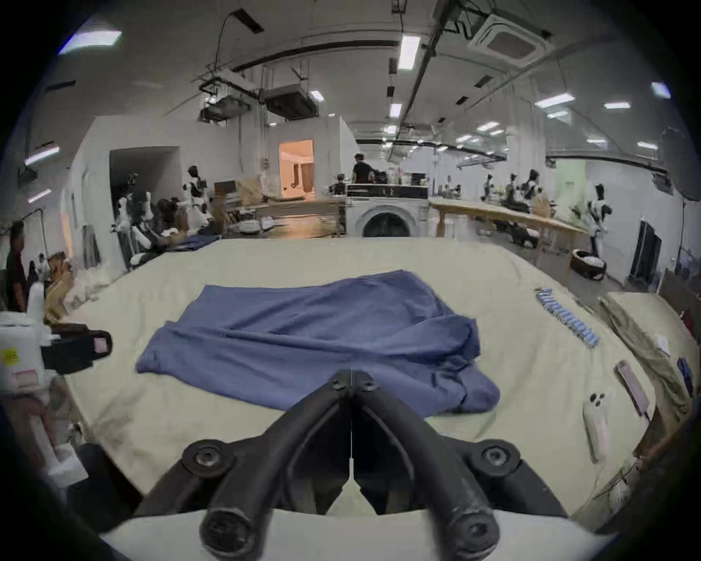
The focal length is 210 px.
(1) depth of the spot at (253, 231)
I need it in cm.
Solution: 361.4
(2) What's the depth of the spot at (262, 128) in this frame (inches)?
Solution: 187.2
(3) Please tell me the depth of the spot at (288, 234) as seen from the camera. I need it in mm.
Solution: 1769
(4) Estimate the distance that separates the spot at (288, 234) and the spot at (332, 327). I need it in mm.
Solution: 1572
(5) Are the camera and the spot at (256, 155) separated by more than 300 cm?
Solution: Yes
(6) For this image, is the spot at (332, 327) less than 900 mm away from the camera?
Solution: Yes
